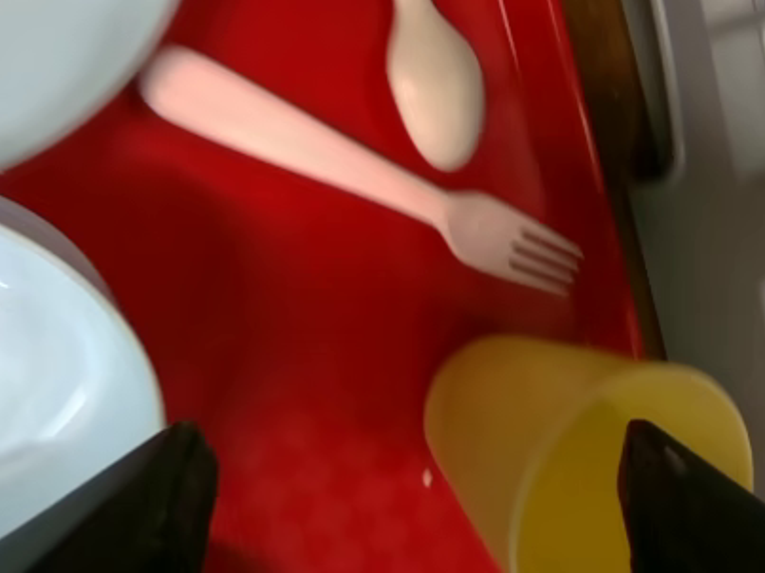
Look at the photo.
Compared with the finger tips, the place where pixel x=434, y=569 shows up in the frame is lower.
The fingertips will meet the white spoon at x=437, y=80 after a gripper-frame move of 0.007 m to the right, 0.027 m up and 0.139 m forward.
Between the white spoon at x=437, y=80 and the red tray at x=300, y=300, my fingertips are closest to the red tray.
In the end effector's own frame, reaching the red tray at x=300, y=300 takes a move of 0.039 m to the left, 0.038 m down and 0.104 m forward.
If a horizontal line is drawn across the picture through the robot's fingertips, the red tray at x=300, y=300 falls above it.
